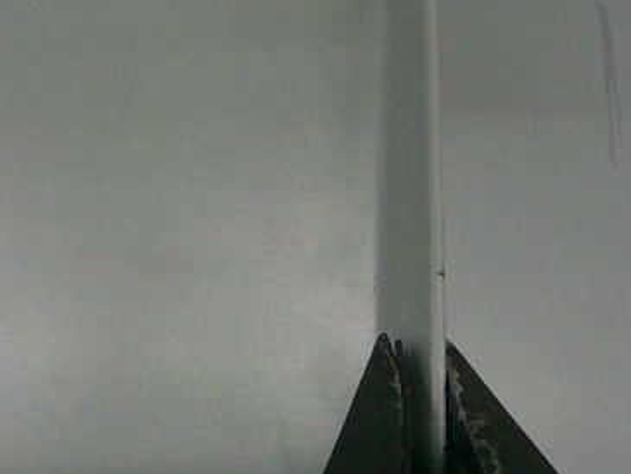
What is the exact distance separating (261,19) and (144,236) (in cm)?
4.7

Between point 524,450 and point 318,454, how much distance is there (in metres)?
0.040

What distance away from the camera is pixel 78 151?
0.404ft

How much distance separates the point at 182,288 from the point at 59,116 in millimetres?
41

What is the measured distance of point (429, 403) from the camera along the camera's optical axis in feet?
0.289

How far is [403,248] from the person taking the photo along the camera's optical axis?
11.0cm

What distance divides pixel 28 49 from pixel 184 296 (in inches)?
2.37

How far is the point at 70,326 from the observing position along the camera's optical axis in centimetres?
11.3

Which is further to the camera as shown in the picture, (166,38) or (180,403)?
(166,38)

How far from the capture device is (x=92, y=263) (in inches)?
4.55

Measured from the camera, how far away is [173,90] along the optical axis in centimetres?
12.6

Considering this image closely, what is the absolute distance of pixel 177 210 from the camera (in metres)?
0.117

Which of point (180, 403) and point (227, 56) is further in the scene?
point (227, 56)

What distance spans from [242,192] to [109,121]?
29 millimetres

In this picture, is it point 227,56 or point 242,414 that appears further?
point 227,56

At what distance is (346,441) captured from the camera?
0.254 feet

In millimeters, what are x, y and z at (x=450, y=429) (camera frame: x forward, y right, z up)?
(81, 16, -22)

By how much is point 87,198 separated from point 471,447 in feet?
0.252

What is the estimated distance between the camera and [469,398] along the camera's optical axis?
0.274ft

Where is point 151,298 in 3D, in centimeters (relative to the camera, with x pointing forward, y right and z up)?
(11.2, -2.6, -1.0)

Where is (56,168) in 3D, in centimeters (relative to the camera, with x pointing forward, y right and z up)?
(12.3, -4.5, 1.2)
